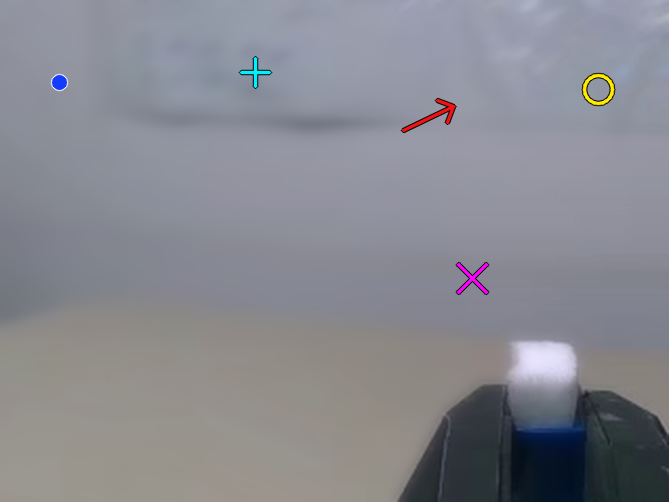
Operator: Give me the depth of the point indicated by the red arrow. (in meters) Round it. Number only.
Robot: 1.3
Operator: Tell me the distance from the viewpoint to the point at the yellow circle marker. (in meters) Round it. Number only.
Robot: 1.2
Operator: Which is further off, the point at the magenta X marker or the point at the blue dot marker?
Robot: point at the blue dot marker
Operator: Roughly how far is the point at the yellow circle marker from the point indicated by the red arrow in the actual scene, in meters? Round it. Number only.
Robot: 0.2
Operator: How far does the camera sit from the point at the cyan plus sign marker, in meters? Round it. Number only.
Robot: 1.5
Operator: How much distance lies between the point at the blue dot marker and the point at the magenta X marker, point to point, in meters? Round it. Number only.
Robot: 0.8
